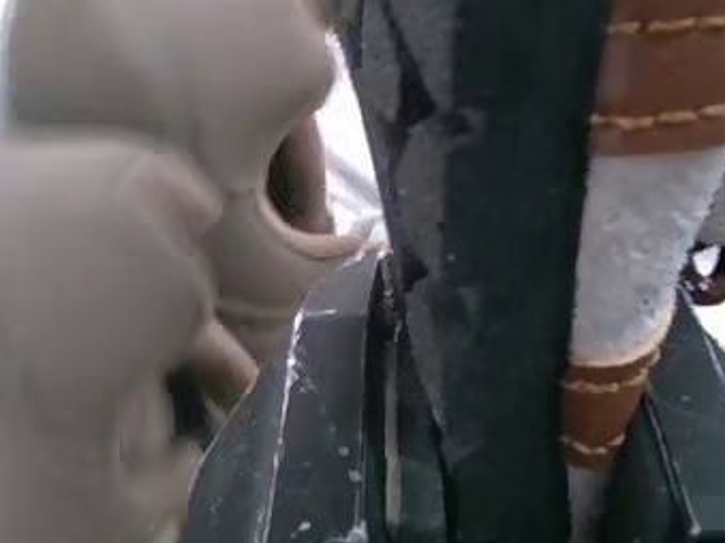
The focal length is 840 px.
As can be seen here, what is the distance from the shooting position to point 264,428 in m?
0.07

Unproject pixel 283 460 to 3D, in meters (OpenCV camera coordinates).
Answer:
(-0.005, 0.013, 0.062)

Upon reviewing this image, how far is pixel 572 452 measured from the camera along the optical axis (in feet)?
0.20

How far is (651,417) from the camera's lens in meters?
0.06

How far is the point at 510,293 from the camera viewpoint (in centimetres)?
5.5

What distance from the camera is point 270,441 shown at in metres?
0.06

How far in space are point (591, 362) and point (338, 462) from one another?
0.062 feet

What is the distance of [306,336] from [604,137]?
0.104 ft

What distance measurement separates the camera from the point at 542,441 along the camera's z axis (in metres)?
0.06

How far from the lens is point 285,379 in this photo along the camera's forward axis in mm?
69

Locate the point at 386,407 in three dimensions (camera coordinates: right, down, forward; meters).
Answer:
(0.002, 0.011, 0.068)

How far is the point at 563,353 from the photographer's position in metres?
0.06

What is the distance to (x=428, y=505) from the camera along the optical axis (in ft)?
0.21

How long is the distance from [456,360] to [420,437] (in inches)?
0.43

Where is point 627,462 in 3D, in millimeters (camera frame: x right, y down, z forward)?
(19, 14, 62)

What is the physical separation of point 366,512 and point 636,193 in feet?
0.09
